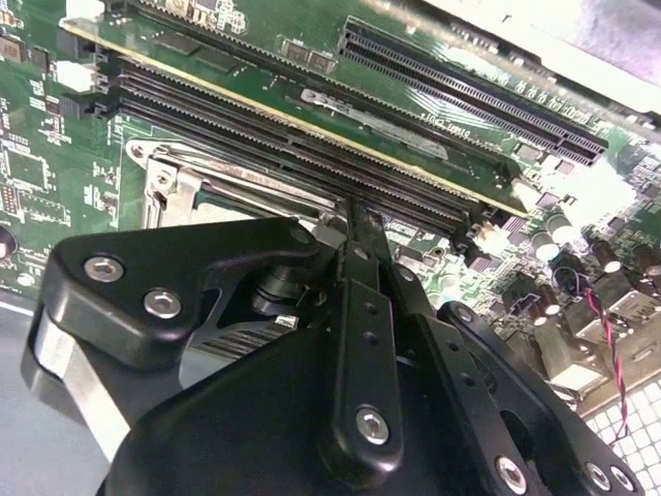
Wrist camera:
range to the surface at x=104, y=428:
0.06 metres
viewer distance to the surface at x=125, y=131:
0.15 metres
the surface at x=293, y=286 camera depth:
0.11 metres
